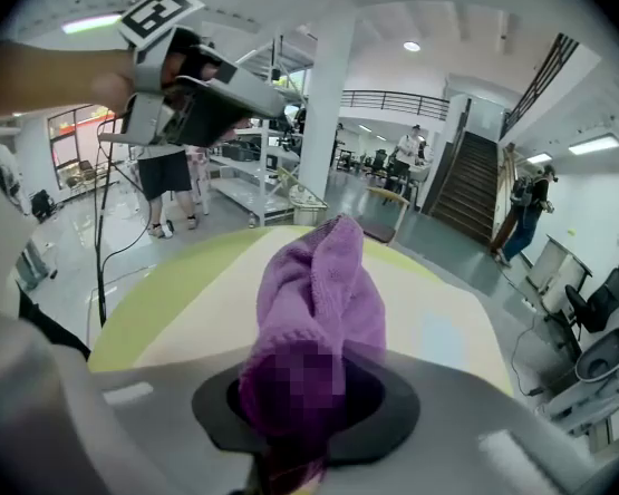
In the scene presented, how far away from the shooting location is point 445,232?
2.109 m

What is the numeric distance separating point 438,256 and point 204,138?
1854mm

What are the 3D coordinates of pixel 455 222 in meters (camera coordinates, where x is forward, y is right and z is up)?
(2.445, 2.602, 0.477)

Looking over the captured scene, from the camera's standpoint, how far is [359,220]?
1.411 metres

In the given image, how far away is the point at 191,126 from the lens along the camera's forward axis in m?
0.139

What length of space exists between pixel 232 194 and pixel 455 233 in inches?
138.22

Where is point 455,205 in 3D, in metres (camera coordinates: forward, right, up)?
(2.591, 2.784, 0.831)

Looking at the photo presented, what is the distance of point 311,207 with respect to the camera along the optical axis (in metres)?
1.352

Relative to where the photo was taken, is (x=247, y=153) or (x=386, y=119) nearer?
(x=247, y=153)

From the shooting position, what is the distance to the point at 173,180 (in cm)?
138.2

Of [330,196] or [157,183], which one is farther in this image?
[330,196]

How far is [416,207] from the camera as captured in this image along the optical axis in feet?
9.101

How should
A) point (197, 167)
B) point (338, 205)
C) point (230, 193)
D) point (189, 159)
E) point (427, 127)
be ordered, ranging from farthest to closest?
point (427, 127) → point (338, 205) → point (230, 193) → point (197, 167) → point (189, 159)

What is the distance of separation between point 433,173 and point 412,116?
4683mm

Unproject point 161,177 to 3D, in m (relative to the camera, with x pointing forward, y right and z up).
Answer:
(1.283, -1.460, 0.709)

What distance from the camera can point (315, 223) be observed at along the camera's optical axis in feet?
6.972

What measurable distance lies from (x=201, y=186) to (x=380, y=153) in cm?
607.5

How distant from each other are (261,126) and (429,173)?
2.679m

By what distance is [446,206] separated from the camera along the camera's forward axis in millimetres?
2641

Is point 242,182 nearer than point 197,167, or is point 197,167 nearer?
point 197,167

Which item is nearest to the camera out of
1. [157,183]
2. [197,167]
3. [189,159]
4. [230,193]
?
[157,183]

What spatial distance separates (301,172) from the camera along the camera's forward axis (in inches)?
71.27

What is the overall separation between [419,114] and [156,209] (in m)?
7.852
